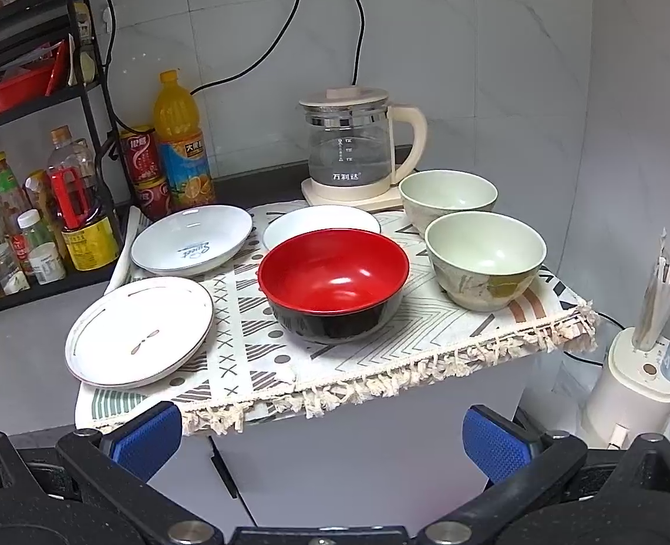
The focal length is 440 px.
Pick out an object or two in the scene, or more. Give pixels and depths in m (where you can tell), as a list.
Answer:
- white appliance (637, 383): 0.679 m
- flat white plate (140, 330): 0.513 m
- red-and-black bowl (335, 280): 0.536 m
- deep white plate (190, 240): 0.700 m
- patterned cloth (249, 359): 0.468 m
- small white dish (320, 219)

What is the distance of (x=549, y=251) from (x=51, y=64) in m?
1.323

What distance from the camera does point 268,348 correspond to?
0.482 m

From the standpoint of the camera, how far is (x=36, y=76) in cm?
48.3

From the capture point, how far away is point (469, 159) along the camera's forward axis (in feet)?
3.209

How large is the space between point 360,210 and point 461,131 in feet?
1.387

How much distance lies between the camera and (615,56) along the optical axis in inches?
32.64

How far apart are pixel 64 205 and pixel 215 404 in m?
0.393

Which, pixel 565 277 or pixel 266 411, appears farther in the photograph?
pixel 565 277

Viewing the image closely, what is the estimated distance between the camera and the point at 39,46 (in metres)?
0.545

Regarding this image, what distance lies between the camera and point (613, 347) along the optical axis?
769mm

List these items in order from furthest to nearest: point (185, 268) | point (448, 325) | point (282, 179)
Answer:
point (282, 179), point (185, 268), point (448, 325)

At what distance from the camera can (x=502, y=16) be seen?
31.57 inches

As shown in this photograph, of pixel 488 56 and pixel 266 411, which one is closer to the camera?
pixel 266 411

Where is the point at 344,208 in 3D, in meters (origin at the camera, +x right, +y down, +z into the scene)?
(0.016, -0.102, 0.692)

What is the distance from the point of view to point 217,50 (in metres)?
0.698

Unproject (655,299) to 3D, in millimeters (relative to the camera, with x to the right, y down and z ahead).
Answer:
(624, 41, 681)

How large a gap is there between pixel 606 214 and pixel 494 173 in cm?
35.8
